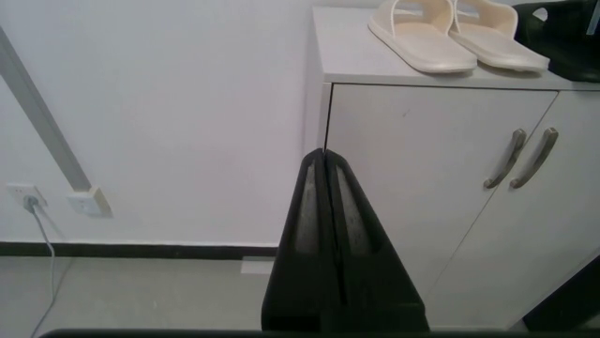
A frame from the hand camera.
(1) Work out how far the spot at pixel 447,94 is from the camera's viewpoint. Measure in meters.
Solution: 0.35 meters or so.
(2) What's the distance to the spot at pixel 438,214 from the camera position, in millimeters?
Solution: Its depth is about 490 millimeters.
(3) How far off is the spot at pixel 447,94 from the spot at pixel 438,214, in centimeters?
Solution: That's roughly 22 centimeters.
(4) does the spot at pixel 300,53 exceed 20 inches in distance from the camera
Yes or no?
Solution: Yes.
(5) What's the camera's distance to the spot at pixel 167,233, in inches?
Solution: Approximately 38 inches.
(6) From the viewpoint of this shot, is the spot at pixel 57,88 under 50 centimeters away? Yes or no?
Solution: No.
